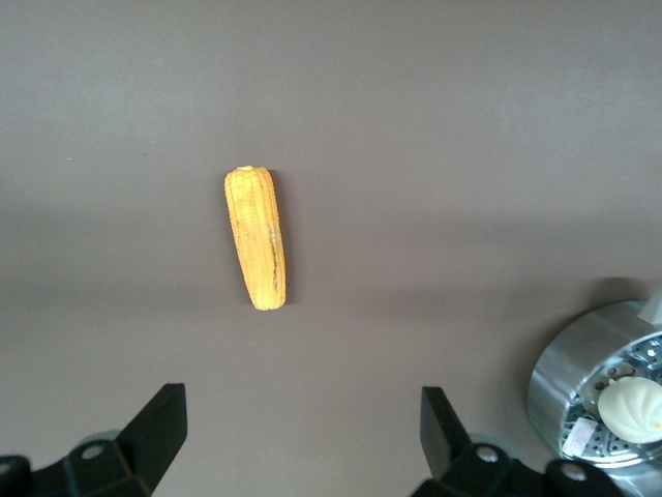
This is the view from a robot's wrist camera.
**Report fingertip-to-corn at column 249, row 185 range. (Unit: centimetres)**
~27.2 centimeters.

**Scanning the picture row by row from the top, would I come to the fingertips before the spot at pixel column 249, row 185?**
No.

